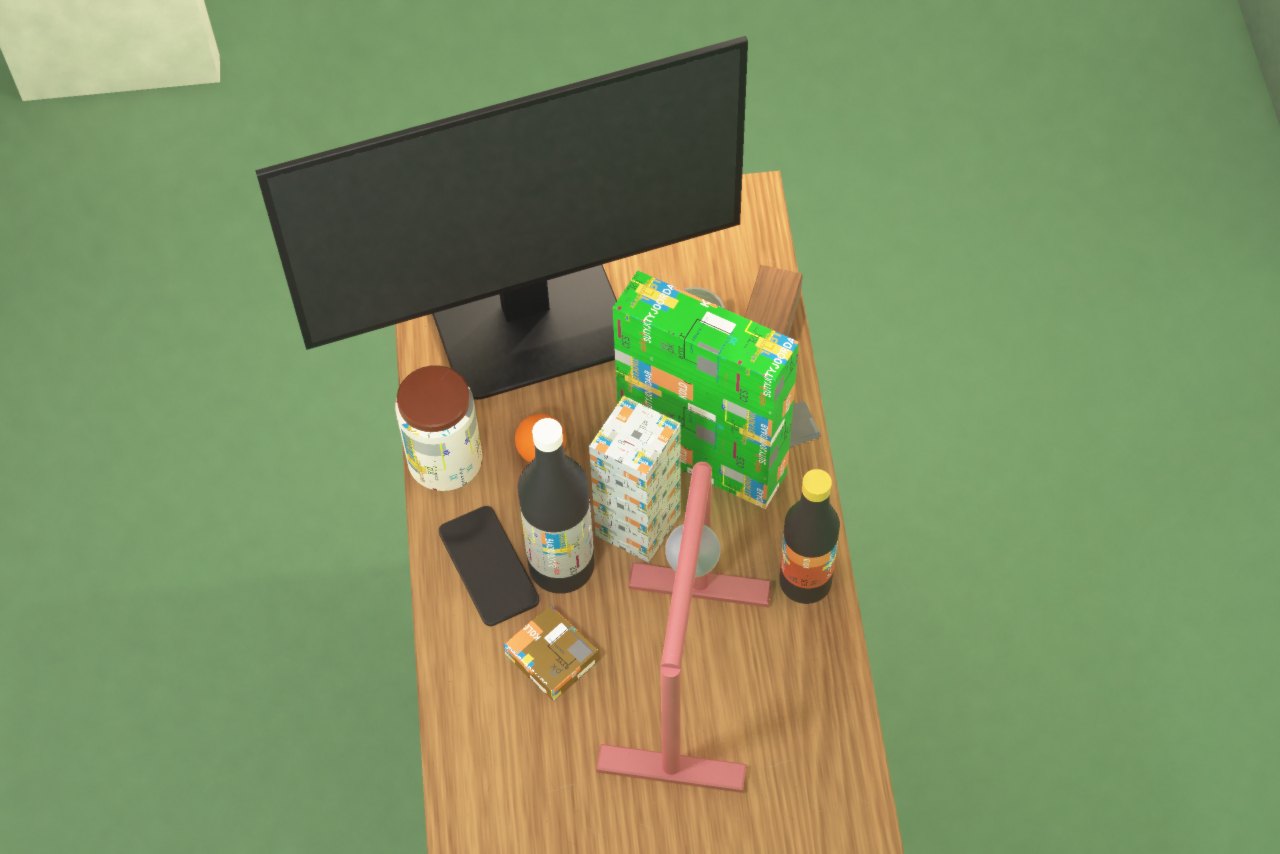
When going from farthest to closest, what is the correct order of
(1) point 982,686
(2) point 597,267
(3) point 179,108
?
(3) point 179,108 → (1) point 982,686 → (2) point 597,267

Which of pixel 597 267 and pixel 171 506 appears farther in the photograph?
pixel 171 506

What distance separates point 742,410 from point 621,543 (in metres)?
0.236

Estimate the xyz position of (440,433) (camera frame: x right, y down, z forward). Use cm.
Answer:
(-22.3, 0.7, 234.0)

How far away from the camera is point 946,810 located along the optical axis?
296.2 centimetres

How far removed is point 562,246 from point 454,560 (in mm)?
387

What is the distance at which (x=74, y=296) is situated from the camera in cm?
343.2

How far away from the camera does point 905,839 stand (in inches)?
115.78

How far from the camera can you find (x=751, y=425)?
2.290 metres

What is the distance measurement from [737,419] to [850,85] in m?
1.481

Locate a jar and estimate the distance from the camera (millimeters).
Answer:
[439, 428], 2332 millimeters

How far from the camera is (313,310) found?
94.11 inches

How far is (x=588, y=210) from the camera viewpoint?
240.5 cm

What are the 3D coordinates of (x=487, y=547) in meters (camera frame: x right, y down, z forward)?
(-0.175, 0.138, 2.405)

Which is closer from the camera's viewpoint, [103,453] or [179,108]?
[103,453]

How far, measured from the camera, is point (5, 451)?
3285 millimetres

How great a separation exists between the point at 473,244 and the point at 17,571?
1174 millimetres

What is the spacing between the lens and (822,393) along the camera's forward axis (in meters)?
3.315
